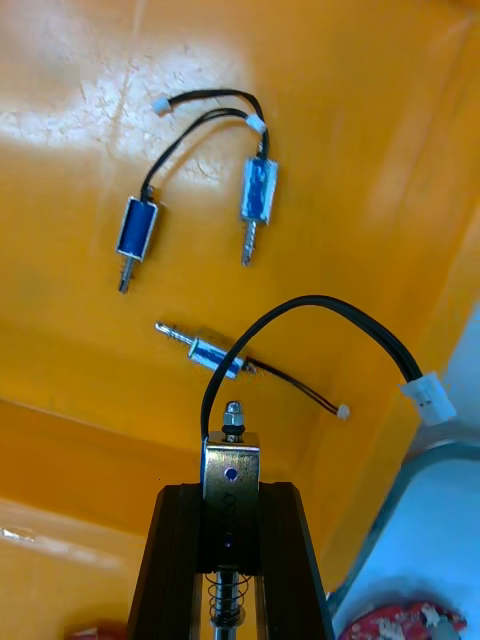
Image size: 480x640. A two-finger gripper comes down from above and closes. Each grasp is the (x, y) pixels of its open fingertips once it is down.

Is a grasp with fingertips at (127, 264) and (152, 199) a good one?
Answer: No

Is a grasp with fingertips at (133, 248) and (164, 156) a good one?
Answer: No

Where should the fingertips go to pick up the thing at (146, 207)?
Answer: [[106, 220], [173, 244]]

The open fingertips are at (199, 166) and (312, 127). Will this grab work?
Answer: Yes

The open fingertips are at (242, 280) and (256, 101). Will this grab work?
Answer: No

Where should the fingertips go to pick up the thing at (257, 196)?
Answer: [[197, 233], [327, 155]]

